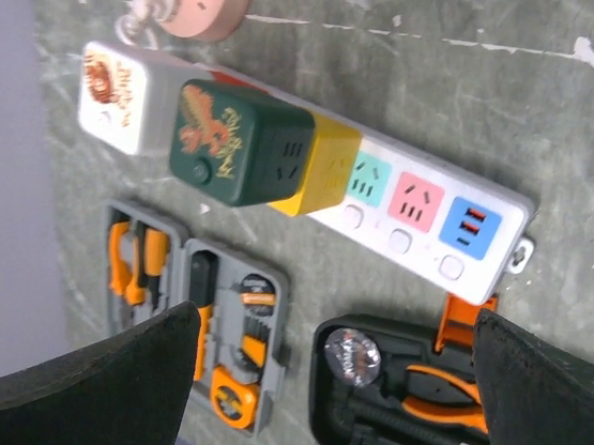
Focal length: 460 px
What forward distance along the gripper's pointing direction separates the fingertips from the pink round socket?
Approx. 30.1 cm.
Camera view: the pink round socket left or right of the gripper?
Left.
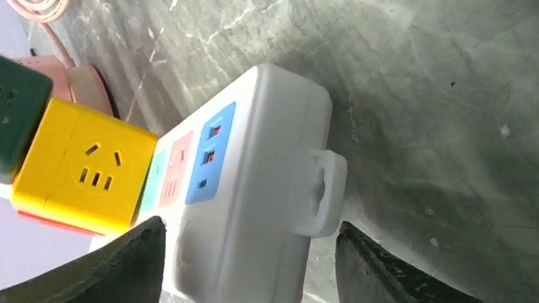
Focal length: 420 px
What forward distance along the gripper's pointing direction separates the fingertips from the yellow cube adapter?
Approx. 5.0 cm.
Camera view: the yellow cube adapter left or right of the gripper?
Left.
